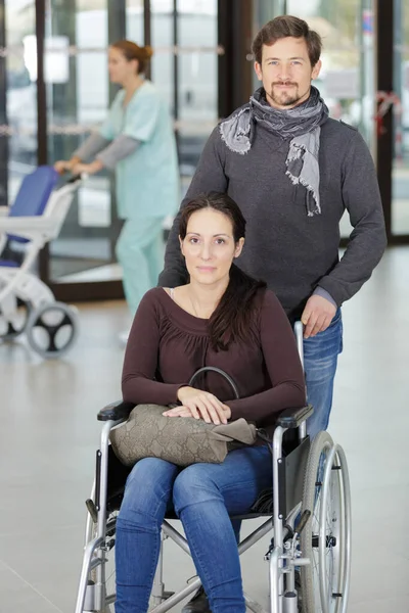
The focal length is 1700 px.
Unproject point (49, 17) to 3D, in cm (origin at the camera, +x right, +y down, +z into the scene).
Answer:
(-93, -173, 1021)

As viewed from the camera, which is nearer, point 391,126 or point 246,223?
point 246,223

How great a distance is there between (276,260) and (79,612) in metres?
1.10

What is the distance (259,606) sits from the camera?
364 cm

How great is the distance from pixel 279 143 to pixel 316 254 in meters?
0.27

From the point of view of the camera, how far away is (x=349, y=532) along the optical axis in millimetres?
3804

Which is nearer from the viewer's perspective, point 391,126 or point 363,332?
point 363,332

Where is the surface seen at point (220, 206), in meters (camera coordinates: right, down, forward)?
(0.03, -0.21, 3.61)

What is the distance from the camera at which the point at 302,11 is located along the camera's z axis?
13368mm

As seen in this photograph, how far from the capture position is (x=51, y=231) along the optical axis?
8129 mm

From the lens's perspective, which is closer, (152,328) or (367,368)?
(152,328)

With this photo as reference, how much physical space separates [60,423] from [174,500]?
10.4ft

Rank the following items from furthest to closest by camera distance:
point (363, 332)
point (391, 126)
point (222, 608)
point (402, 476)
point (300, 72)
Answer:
point (391, 126), point (363, 332), point (402, 476), point (300, 72), point (222, 608)

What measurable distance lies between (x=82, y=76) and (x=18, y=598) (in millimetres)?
6650

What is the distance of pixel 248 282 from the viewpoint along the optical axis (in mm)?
3677

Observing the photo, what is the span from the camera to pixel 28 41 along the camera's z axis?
400 inches

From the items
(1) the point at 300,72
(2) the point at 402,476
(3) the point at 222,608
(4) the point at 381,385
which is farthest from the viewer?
(4) the point at 381,385

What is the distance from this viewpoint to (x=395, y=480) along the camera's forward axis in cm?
542

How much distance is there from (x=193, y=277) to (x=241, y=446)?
39cm

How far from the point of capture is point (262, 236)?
394 centimetres

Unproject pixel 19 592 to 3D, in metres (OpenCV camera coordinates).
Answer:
(-0.45, 0.70, 4.19)

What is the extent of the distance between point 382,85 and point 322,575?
1093 cm

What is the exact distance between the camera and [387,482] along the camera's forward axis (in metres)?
5.39
